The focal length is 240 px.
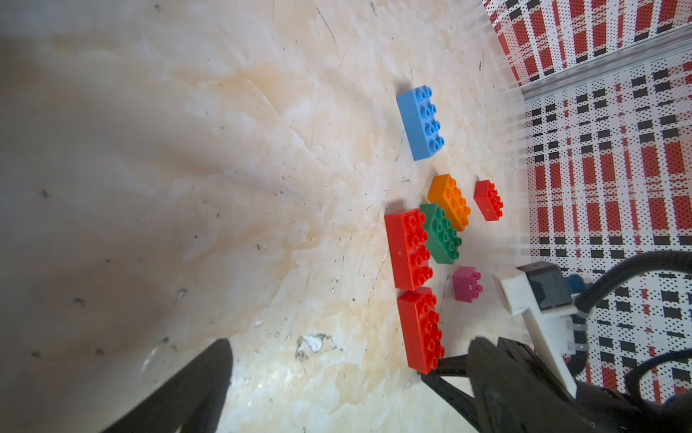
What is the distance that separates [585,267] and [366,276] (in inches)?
27.74

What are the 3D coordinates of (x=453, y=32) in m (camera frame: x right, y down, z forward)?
(0.161, -0.257, 0.359)

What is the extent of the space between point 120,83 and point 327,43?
0.434 ft

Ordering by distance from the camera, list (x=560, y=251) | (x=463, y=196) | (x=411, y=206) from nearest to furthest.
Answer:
(x=411, y=206)
(x=463, y=196)
(x=560, y=251)

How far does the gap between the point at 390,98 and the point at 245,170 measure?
0.162m

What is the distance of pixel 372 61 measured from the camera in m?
0.217

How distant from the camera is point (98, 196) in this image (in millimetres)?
95

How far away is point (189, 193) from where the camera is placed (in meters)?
0.115

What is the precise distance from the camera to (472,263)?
1.168 feet

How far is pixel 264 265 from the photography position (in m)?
0.139

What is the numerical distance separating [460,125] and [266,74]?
0.302 metres

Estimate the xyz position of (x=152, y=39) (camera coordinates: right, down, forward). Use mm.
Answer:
(-86, -74, 109)

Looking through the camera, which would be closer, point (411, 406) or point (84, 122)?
point (84, 122)

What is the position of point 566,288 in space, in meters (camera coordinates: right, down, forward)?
(0.174, 0.053, 0.191)

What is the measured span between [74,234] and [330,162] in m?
0.131

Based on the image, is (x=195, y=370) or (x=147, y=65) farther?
(x=147, y=65)

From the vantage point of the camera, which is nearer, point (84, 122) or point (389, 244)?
point (84, 122)

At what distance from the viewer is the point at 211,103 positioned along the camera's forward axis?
0.124 m

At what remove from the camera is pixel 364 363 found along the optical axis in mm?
189

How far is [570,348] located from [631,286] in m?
0.566

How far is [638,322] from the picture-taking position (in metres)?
0.519

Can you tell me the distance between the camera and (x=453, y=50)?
0.354 meters

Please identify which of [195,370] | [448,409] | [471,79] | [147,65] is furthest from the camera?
[471,79]
